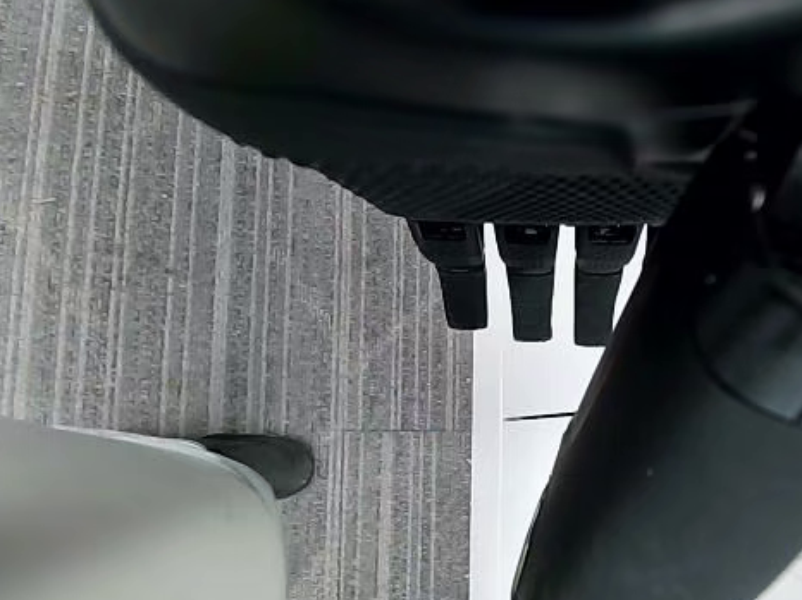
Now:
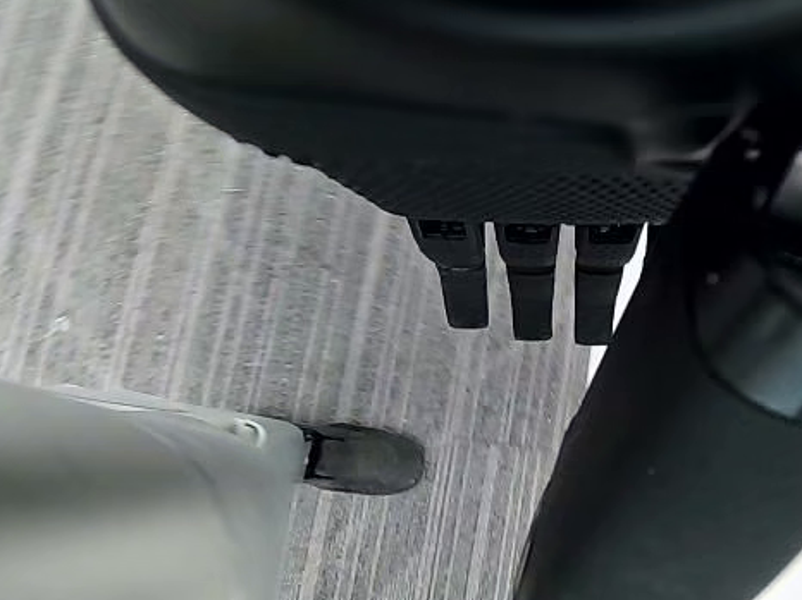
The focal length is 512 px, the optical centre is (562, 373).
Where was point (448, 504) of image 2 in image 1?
[346, 498]
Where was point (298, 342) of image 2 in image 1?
[152, 356]
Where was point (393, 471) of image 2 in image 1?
[283, 475]
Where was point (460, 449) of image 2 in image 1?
[351, 442]
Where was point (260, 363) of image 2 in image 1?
[112, 383]
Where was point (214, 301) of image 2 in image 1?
[46, 323]
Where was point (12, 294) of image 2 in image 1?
out of view
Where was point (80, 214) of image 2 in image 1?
out of view
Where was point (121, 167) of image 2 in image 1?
out of view
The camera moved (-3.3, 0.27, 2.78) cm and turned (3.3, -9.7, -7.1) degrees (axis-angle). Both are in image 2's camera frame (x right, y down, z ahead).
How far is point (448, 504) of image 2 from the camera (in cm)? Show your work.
Same point in image 1: (346, 498)
Lens distortion: small
Corrected for the turn = (346, 498) rotated by (-3.3, 9.7, 7.1) degrees = (425, 500)
Shift in x = 425 - 448 = -23 px
Pixels from centre = 425 - 562 = -137 px
Depth = (focal length * move right - pixels from centre * move ahead) / shift = (512 * (-3.3) - (-137) * 2.78) / (-23) = (-1689.6 - (-380.86)) / (-23) = -1308.74 / (-23) = 56.9 cm
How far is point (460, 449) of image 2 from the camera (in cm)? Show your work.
Same point in image 1: (351, 442)
Lens distortion: small
Corrected for the turn = (351, 442) rotated by (-3.3, 9.7, 7.1) degrees = (437, 447)
Shift in x = 437 - 460 = -23 px
Pixels from centre = 437 - 562 = -125 px
Depth = (focal length * move right - pixels from centre * move ahead) / shift = (512 * (-3.3) - (-125) * 2.78) / (-23) = (-1689.6 - (-347.5)) / (-23) = -1342.1 / (-23) = 58.4 cm
